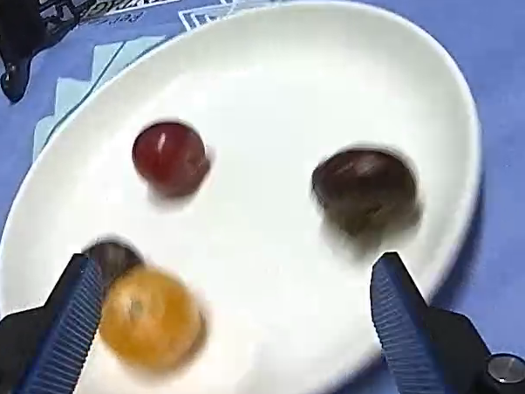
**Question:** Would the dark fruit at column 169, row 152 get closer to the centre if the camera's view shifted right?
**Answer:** no

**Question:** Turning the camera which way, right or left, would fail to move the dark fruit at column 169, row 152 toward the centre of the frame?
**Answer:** right

